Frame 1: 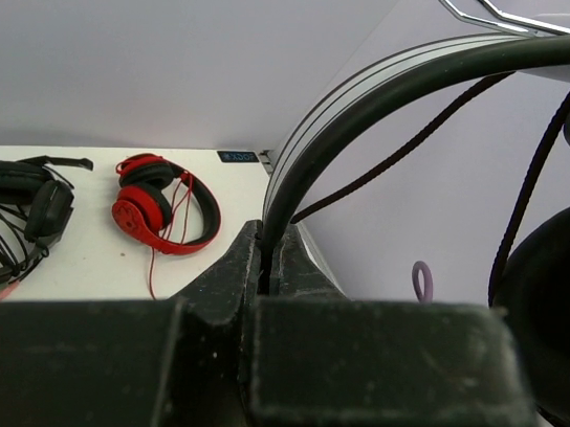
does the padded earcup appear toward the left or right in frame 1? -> Right.
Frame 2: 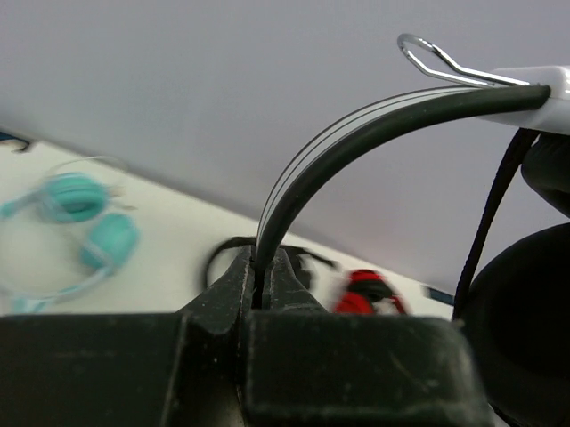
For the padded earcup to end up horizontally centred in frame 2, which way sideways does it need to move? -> Right.
